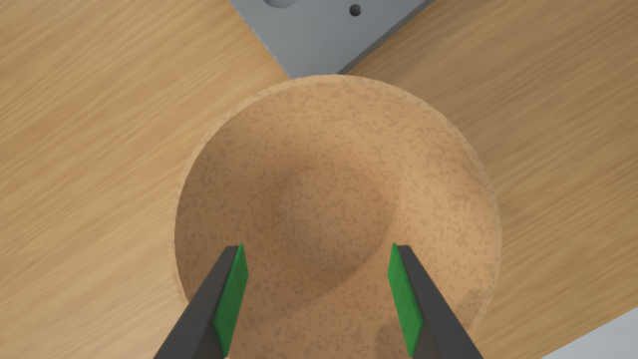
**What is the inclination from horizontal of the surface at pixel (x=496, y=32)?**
0 degrees.

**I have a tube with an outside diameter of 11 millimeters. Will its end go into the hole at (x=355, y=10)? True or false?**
False.

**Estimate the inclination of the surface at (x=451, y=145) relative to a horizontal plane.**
72 degrees.

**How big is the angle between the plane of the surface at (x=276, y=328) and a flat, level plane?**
63 degrees.

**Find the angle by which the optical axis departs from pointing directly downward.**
4 degrees.

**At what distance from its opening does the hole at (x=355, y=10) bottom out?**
13 millimeters.

